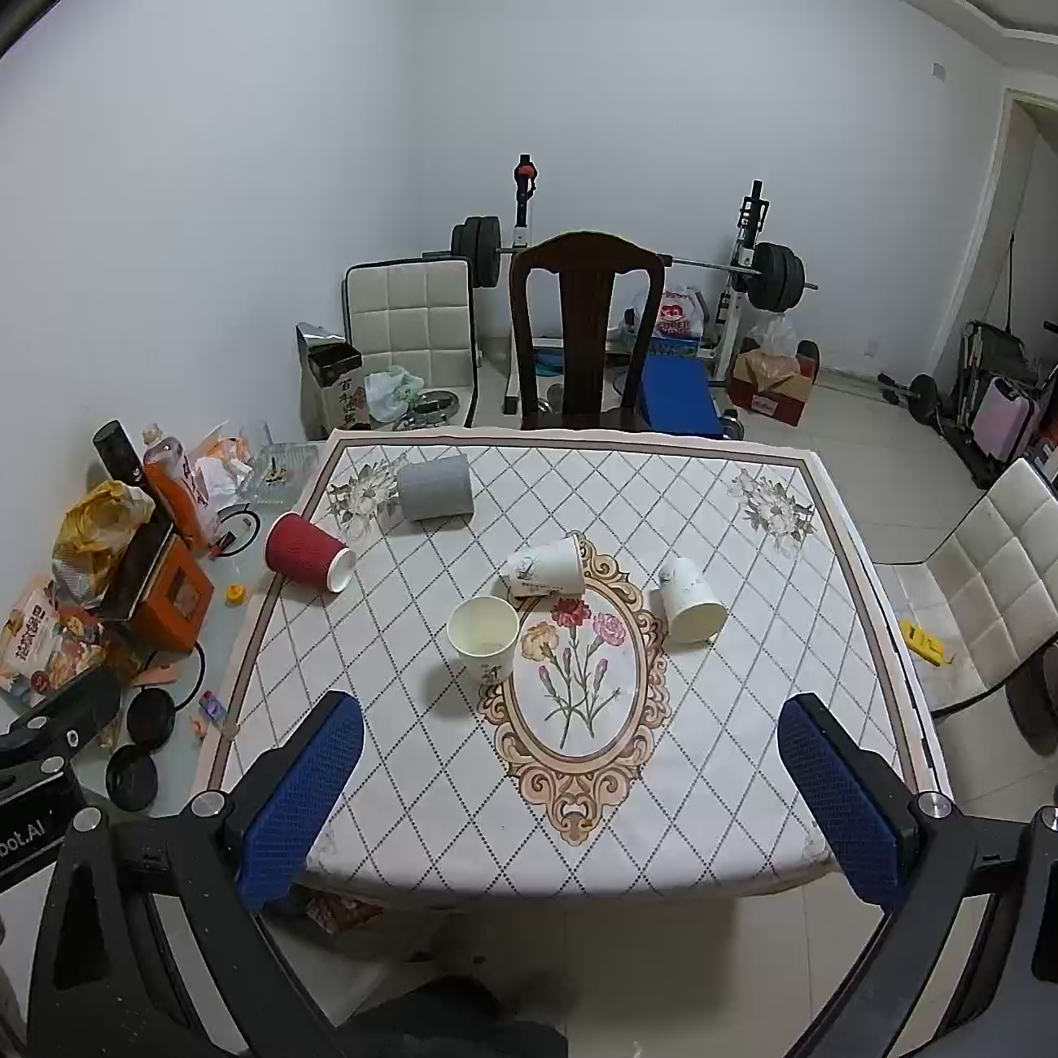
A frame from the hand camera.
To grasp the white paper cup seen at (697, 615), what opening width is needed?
Just about 6.0 cm.
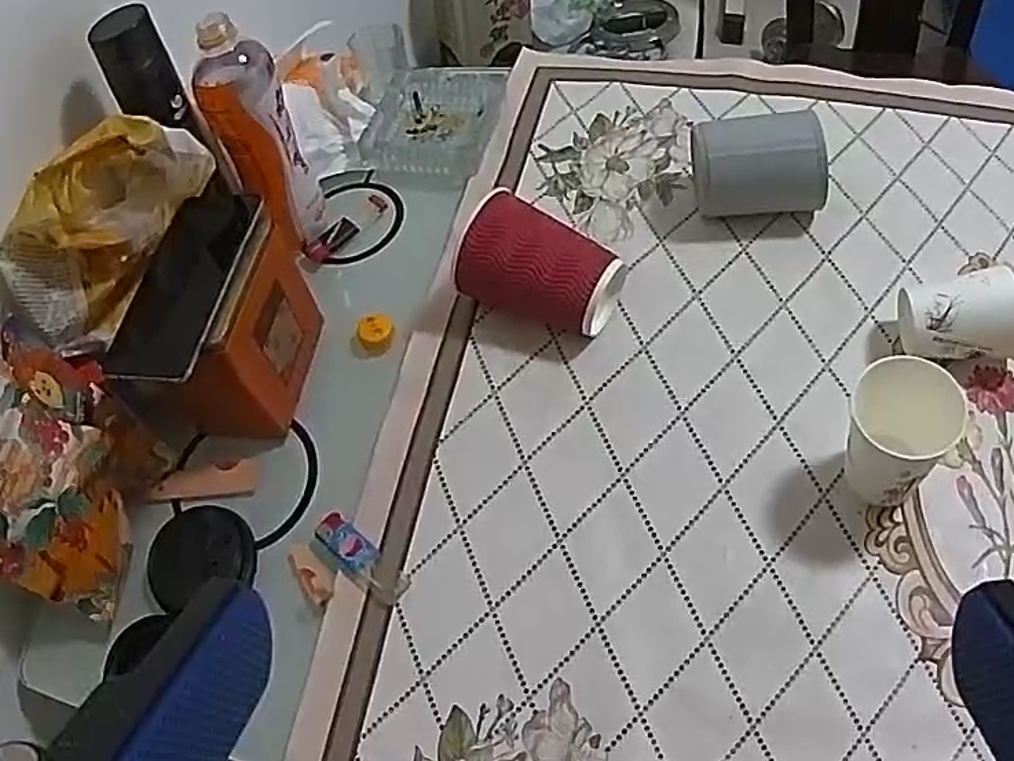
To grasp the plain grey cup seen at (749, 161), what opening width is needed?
Just about 10.8 cm.
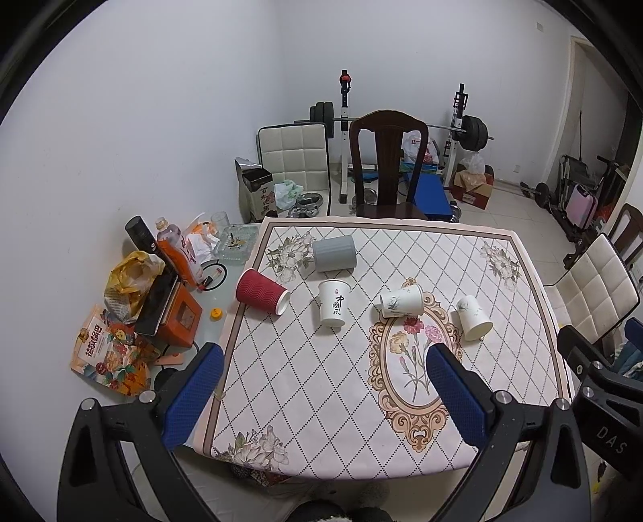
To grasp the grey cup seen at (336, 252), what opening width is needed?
Just about 10.2 cm.
